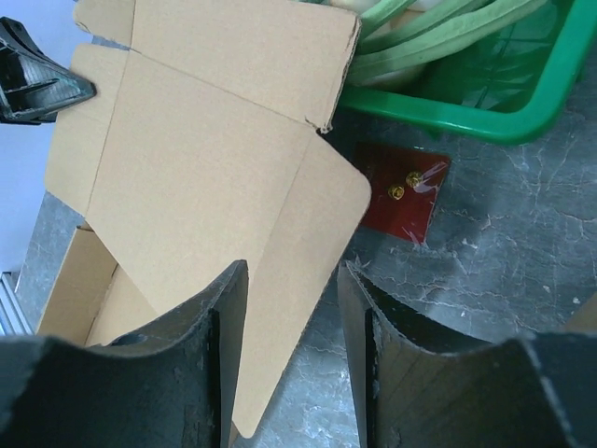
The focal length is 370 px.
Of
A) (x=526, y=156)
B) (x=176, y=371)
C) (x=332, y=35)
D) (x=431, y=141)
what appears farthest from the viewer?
(x=431, y=141)

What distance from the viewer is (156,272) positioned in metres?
0.278

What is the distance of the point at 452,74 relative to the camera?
0.759 feet

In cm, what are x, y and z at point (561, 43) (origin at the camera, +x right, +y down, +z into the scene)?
(10.9, -7.4, 14.8)

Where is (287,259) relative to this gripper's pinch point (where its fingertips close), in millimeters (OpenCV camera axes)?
(-2, 0, 38)

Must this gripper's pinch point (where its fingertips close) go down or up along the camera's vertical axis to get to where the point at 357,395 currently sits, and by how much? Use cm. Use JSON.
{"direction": "down", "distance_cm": 3.2}

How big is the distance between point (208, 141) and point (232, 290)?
0.481 ft

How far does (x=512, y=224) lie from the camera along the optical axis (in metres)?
0.205

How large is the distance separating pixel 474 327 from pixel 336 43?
17.3cm

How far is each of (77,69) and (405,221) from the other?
0.364 metres

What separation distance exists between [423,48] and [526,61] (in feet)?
0.279

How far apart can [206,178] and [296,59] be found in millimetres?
93

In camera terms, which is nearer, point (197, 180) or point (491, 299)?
point (491, 299)

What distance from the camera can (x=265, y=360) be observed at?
192mm

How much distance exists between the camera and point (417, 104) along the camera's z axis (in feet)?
0.595

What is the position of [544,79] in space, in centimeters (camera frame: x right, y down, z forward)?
(10.3, -6.0, 15.0)

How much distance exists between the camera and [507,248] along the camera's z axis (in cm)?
20.5

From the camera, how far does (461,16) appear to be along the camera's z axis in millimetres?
158

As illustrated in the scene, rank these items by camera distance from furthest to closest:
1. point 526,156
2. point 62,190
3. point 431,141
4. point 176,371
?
point 62,190, point 431,141, point 526,156, point 176,371

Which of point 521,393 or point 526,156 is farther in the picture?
point 526,156

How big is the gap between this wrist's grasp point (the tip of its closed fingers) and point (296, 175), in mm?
56

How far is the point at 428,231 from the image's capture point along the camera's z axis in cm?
23.3

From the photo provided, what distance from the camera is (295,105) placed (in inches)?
7.45

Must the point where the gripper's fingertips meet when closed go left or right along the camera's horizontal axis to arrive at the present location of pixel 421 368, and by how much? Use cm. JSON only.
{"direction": "right", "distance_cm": 2.0}

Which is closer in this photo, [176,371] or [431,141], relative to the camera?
[176,371]

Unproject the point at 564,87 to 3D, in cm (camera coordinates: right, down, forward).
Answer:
(10.9, -5.6, 14.6)

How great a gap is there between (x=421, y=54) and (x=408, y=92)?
0.065m
